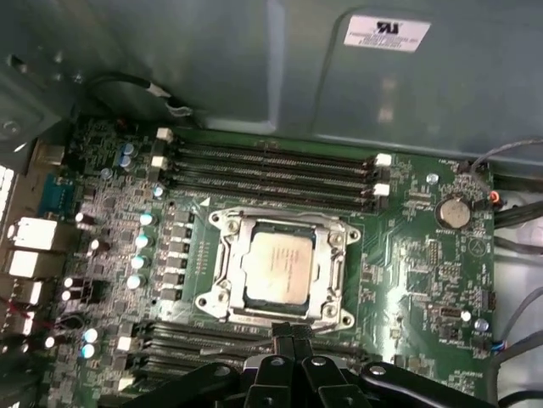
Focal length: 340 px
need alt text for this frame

Wrist-camera view of a black gripper over a green motherboard in a metal case.

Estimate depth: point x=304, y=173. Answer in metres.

0.233

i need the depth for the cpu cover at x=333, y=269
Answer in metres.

0.218

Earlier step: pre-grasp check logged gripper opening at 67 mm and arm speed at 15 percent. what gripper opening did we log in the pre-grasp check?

The logged gripper opening was 67 mm.

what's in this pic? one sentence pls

It shows the inside of a computer case with a green circuit board, a silvery processor in its socket, and part of a black gripper in the foreground.

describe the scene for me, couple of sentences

A green motherboard sits inside a grey metal case, with a CPU in its socket near the middle and dark memory slots above and below it. There's a round coin battery toward the right, cables along the right edge, and a black gripper reaching in from the bottom.

